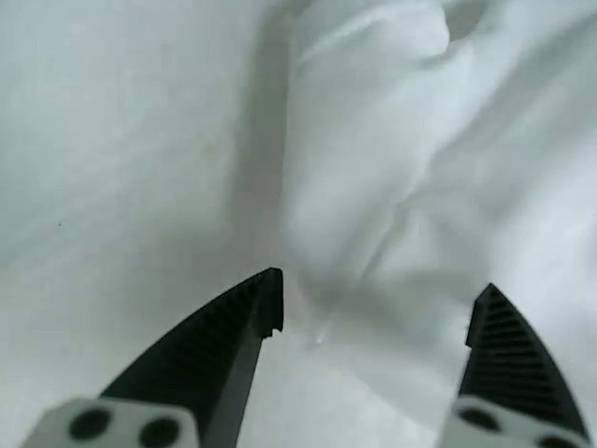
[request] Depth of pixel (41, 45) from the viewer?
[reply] 5.8 in or so.
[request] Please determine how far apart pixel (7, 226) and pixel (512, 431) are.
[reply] Around 6.2 in, point to point.
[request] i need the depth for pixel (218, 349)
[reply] Looks like 4.0 in.
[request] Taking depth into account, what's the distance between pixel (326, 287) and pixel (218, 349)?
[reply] Just about 2.2 in.
